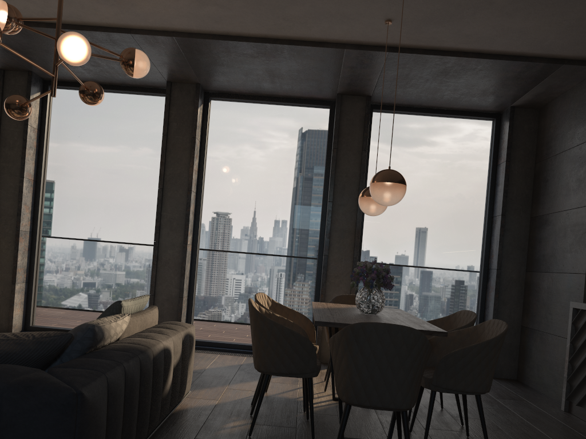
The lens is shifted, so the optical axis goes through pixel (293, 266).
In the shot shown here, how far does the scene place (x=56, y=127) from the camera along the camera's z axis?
599 centimetres

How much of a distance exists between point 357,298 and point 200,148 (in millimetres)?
3209

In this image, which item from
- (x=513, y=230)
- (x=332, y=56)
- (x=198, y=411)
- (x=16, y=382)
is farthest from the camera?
(x=513, y=230)

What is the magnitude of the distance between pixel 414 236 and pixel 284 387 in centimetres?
252

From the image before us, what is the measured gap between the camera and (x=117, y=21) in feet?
14.4

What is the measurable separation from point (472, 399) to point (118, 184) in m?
4.50

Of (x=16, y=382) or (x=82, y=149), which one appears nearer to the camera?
(x=16, y=382)

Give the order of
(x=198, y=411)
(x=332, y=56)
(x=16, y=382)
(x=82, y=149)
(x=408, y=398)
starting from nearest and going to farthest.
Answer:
(x=16, y=382) < (x=408, y=398) < (x=198, y=411) < (x=332, y=56) < (x=82, y=149)

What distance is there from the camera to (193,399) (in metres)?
3.81

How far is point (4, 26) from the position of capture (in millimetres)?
3014

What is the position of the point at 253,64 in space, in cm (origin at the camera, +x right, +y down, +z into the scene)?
(-39, -198, 498)

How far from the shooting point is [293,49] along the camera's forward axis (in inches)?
179

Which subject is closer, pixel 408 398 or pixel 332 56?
pixel 408 398

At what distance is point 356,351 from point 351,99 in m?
3.87

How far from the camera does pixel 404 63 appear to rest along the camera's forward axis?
4.65 metres

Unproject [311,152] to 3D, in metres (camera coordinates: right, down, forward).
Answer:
(0.22, -1.33, 5.92)

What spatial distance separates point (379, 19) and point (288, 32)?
2.64 ft

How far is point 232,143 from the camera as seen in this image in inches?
234

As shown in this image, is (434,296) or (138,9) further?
(434,296)

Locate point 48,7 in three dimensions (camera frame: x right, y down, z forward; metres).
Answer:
(-2.04, -2.16, 4.22)

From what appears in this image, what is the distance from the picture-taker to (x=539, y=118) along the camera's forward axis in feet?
18.2

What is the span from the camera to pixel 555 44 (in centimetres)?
415

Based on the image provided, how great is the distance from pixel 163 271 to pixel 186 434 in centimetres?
291
